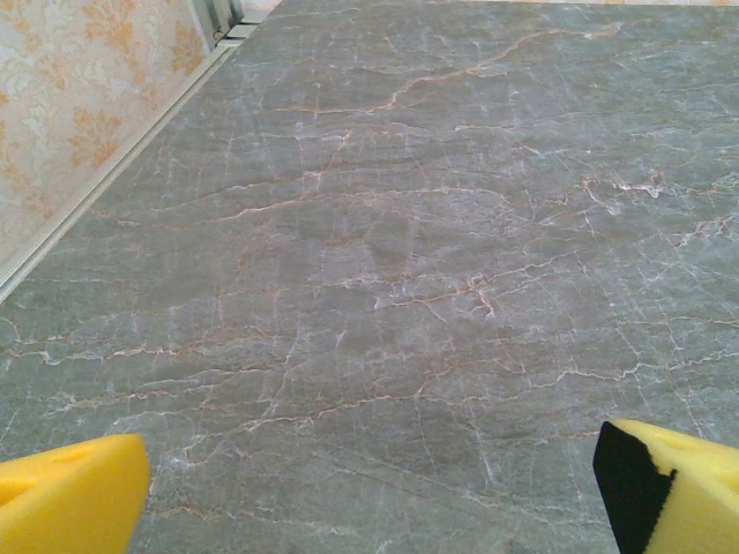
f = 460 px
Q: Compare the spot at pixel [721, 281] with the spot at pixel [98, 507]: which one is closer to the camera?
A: The spot at pixel [98, 507].
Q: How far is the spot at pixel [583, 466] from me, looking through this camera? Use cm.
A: 15.1 cm.
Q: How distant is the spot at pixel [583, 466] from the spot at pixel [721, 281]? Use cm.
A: 10.6 cm.
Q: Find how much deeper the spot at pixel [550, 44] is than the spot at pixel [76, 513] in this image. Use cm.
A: 24.6 cm.
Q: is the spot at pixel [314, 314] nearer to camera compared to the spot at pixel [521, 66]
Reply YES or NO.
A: YES.
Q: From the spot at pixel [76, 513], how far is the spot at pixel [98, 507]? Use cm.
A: 0.6 cm.
